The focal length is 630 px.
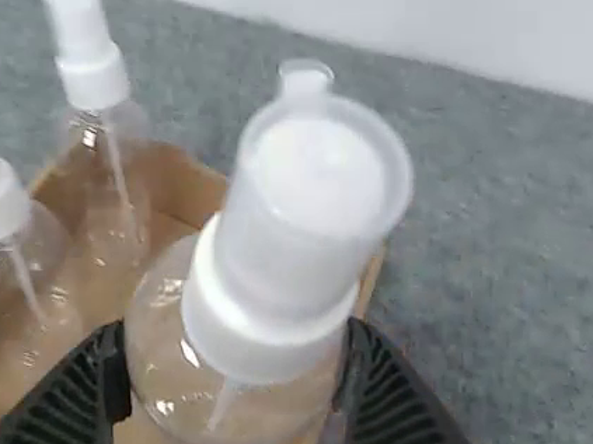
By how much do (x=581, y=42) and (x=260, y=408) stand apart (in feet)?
1.707

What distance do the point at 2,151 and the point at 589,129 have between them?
0.457 meters

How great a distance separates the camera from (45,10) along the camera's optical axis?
50.6cm

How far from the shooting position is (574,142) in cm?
52.5

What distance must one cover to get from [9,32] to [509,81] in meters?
0.422

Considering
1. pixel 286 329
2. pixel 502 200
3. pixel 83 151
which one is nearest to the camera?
pixel 286 329

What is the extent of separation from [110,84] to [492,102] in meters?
0.356

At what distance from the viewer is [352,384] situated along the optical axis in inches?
4.57

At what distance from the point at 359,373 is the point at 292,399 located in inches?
0.55

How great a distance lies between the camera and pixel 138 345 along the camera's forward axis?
11.4cm

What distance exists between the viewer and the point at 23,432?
0.293 ft

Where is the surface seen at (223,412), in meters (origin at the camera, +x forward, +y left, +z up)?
(0.115, 0.013, -0.035)

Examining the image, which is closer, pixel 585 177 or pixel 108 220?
pixel 108 220

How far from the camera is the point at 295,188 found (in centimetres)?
7.6

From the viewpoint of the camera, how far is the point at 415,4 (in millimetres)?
531

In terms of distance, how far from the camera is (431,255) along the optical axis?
434mm

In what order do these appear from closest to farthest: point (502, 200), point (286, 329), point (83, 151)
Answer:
1. point (286, 329)
2. point (83, 151)
3. point (502, 200)

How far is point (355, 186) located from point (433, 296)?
1.153 feet

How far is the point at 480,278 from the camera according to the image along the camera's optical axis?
43.1cm

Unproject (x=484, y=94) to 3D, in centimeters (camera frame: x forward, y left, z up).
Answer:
(53.4, -15.5, 10.6)

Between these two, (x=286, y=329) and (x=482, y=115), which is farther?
(x=482, y=115)

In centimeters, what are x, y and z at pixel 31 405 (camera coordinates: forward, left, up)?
(9.5, 4.0, -2.8)

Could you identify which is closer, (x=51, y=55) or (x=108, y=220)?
(x=108, y=220)
